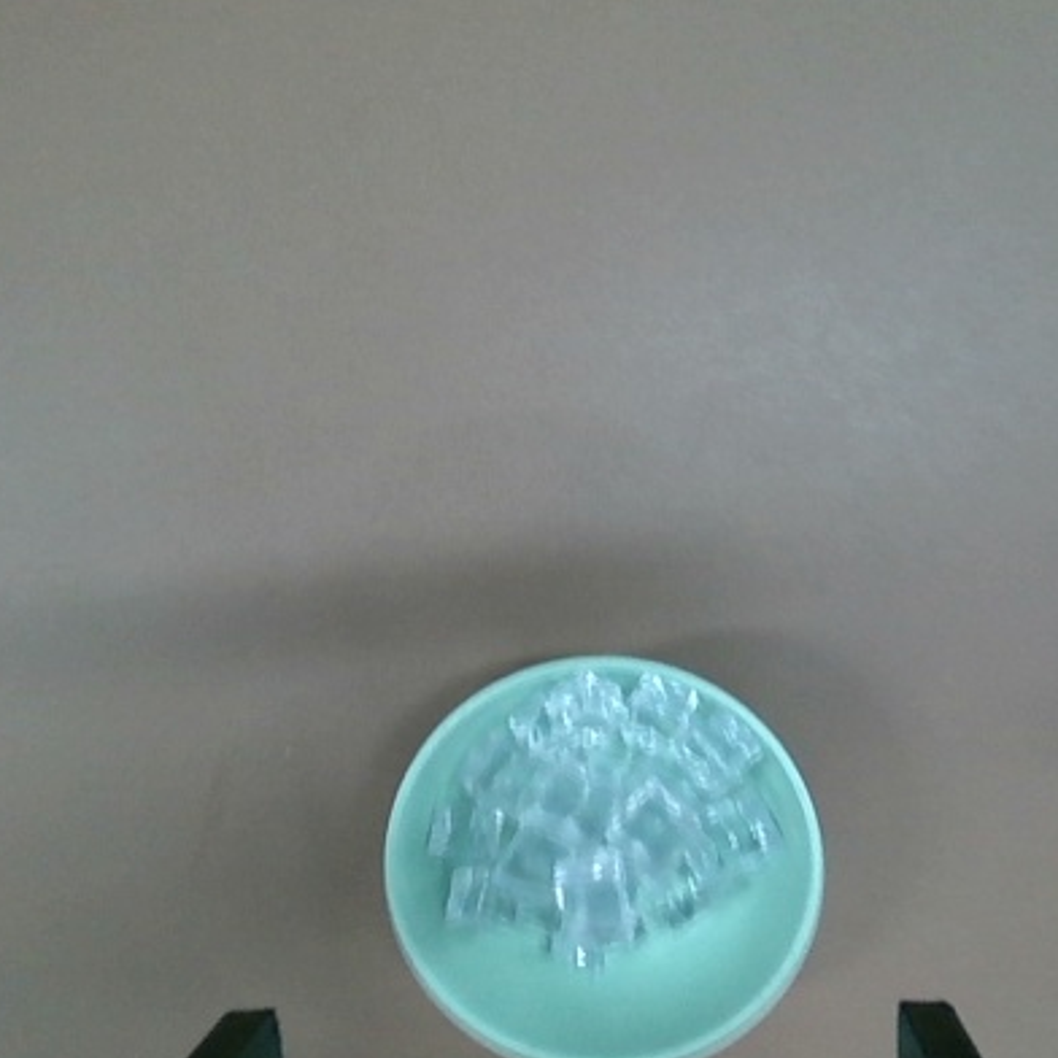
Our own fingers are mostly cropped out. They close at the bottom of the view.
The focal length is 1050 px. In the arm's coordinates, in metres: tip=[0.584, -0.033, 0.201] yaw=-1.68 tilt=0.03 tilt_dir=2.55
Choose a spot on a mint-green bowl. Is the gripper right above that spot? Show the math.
Mint-green bowl: pixel (667, 1002)
Spot straight below the gripper: (628, 750)
Offset right in the image ≈ 0.012 m
Offset up in the image ≈ -0.086 m
Image right, in the arm's axes = (cos(yaw), sin(yaw)) = (cos(-1.68), sin(-1.68)) = (-0.109, -0.994)
Image up, in the arm's axes = (-sin(yaw), cos(yaw)) = (0.994, -0.109)
Move = offset right × image right + offset up × image up = 0.012 × (-0.109, -0.994) + (-0.086) × (0.994, -0.109) = (-0.087, -0.003) m
New position = tip + move = (0.584, -0.033) + (-0.087, -0.003) = (0.497, -0.036) m
Length of the move = √((-0.087)² + (-0.003)²) = 0.087 m
Lined up (within 0.02 m)? 0.087 ≥ 0.02, so no
